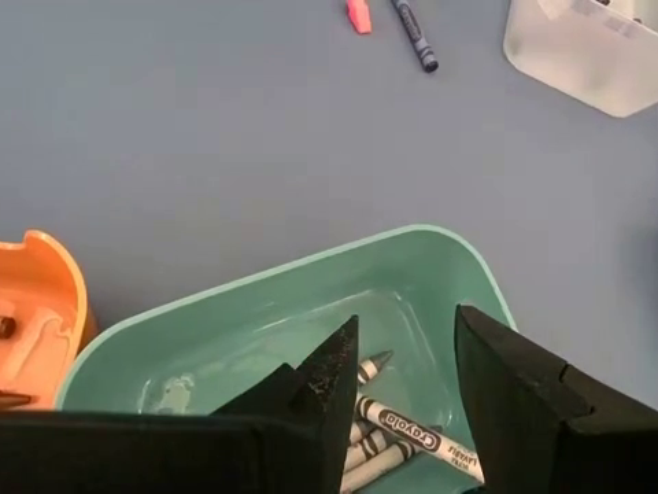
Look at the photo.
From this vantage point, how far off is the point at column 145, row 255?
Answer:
It's 20.5 cm away.
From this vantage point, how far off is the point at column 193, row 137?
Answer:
It's 22.8 cm away.
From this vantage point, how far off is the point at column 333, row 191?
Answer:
It's 23.7 cm away.
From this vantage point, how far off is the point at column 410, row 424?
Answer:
It's 18.6 cm away.
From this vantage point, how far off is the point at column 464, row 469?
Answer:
It's 17.4 cm away.
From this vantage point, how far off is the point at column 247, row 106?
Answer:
It's 24.1 cm away.
